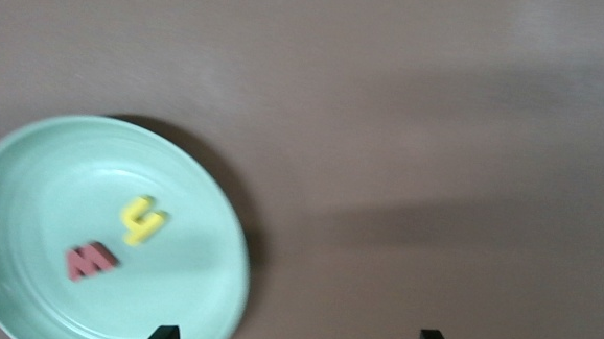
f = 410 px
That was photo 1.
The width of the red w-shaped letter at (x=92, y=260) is 0.023 m.
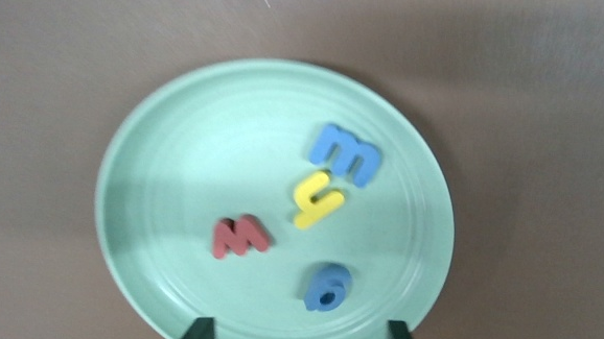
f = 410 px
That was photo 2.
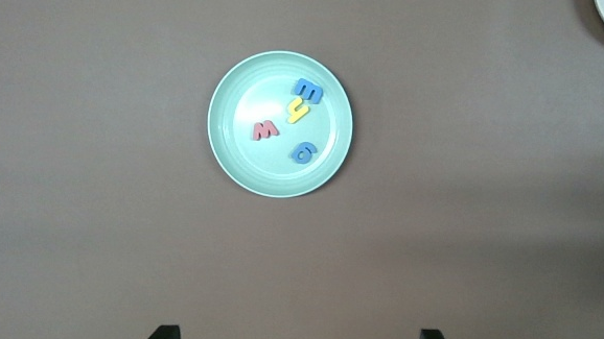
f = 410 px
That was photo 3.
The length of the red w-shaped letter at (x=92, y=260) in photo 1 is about 0.034 m.
